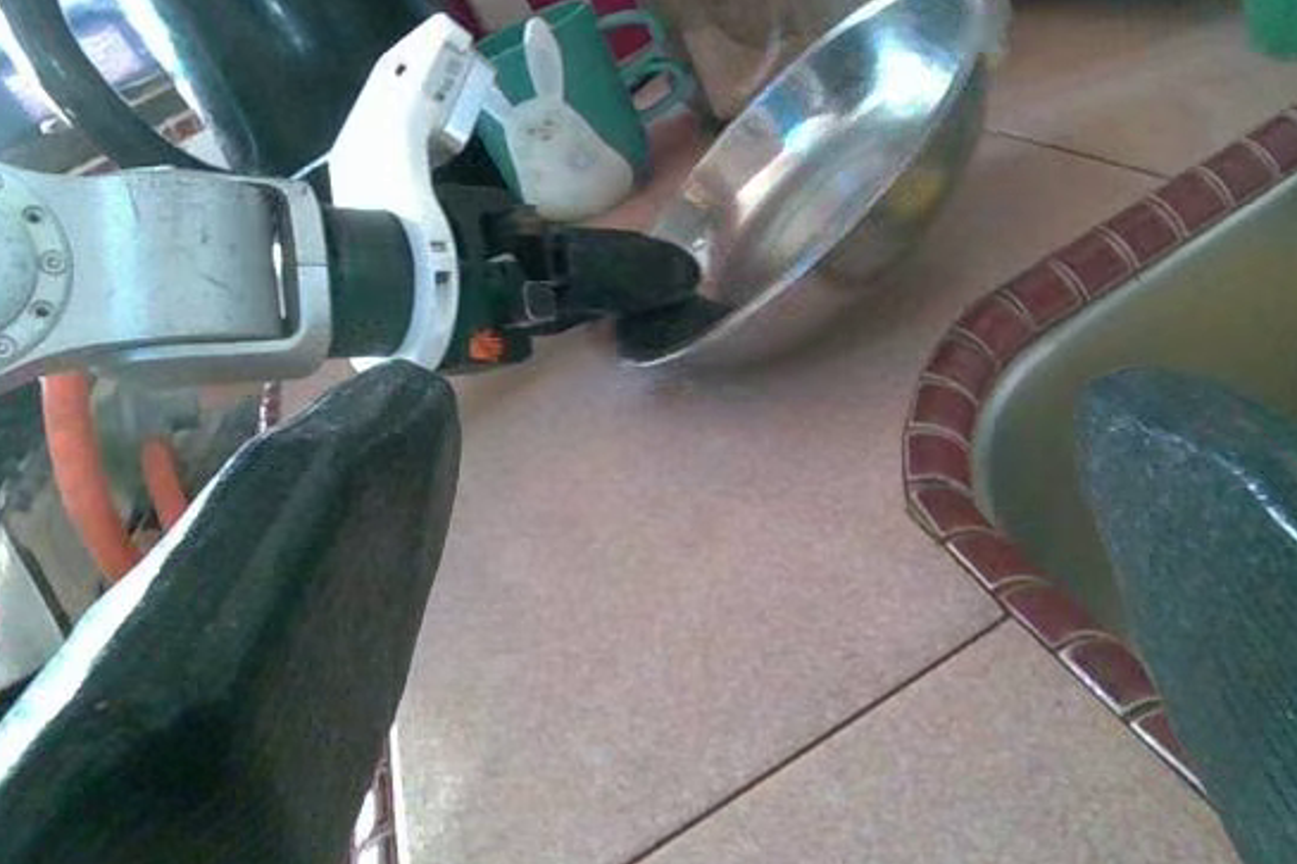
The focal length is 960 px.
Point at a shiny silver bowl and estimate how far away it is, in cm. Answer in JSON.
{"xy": [826, 179], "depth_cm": 36.7}
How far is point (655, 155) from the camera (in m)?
0.52
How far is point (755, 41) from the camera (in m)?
0.47
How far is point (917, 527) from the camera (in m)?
0.23
